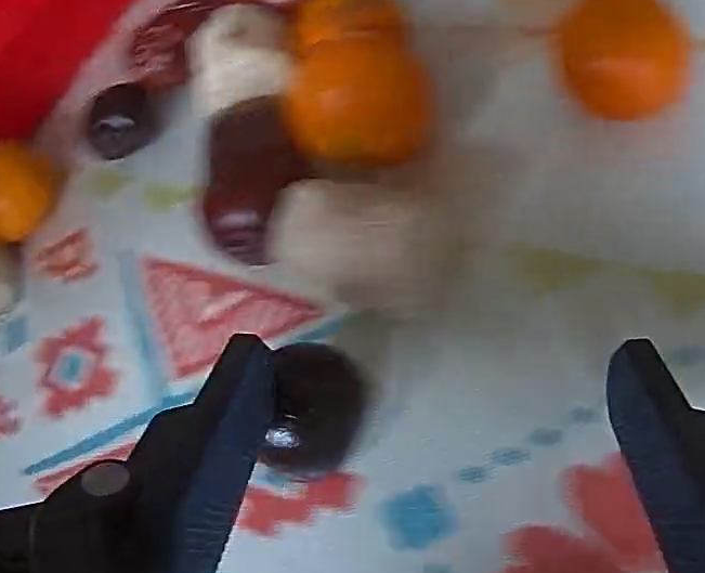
I'd like the distance from the camera to the point at (511, 288). ~0.149 metres
Find which of the point at (318, 392) and the point at (433, 87) lies farther from the camera. the point at (433, 87)
What depth would a depth sensor at the camera report for the point at (285, 317)? ~0.169 metres
What's the z-distance of the point at (511, 389) from the camera? ~0.139 metres
